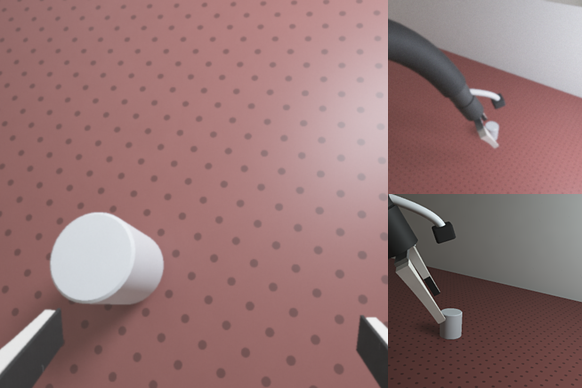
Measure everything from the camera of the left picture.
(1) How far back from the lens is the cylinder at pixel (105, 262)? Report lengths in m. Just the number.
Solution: 0.167
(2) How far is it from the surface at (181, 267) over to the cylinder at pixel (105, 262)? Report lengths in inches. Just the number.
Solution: 2.4
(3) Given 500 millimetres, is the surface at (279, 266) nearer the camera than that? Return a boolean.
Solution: True
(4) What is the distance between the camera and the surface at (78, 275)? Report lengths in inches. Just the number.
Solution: 6.6
